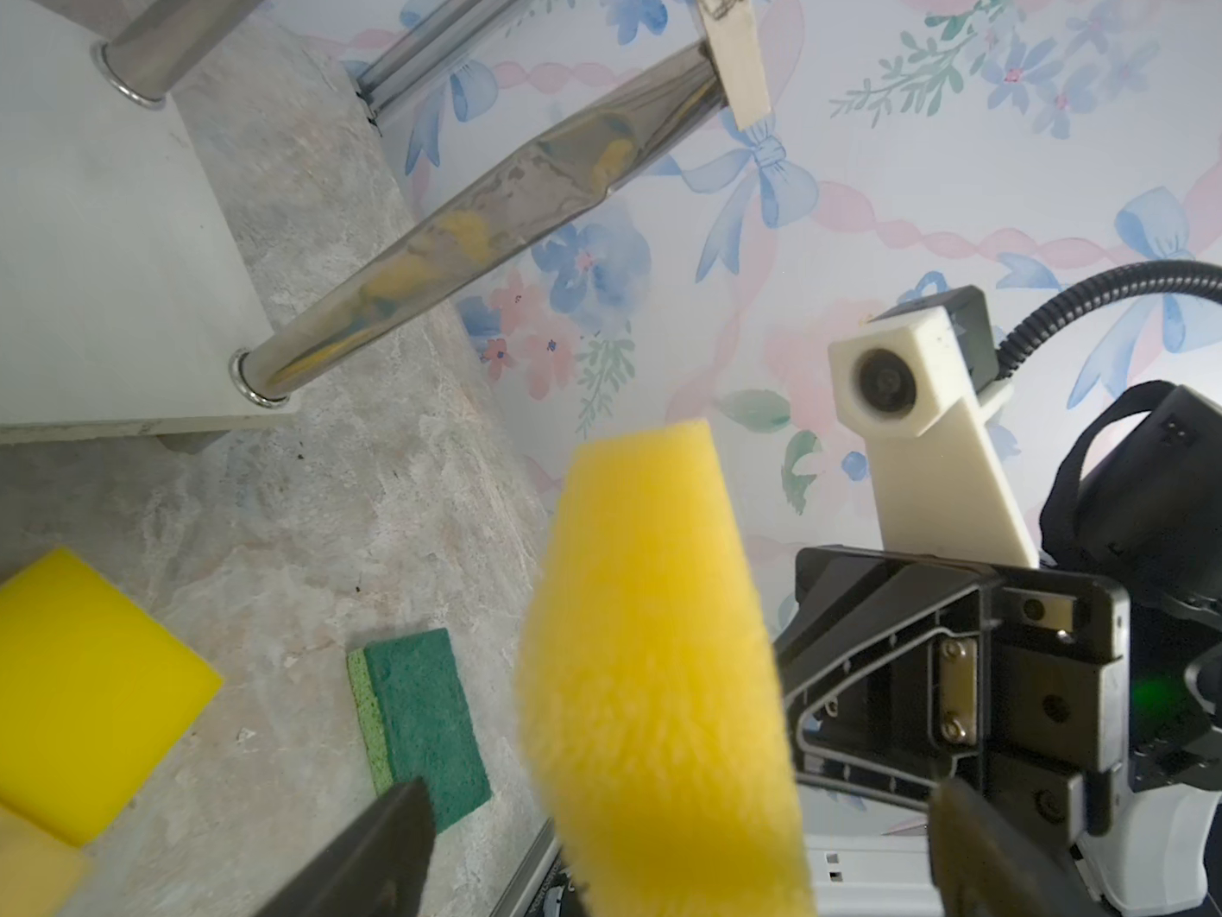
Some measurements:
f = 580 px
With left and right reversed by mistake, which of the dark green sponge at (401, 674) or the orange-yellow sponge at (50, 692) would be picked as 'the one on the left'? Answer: the dark green sponge
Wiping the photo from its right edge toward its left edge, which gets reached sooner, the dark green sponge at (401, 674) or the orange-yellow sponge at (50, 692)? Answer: the dark green sponge
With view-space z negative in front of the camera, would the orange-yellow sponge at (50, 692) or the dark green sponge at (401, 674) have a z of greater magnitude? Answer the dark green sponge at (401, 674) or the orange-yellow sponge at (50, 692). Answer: the dark green sponge
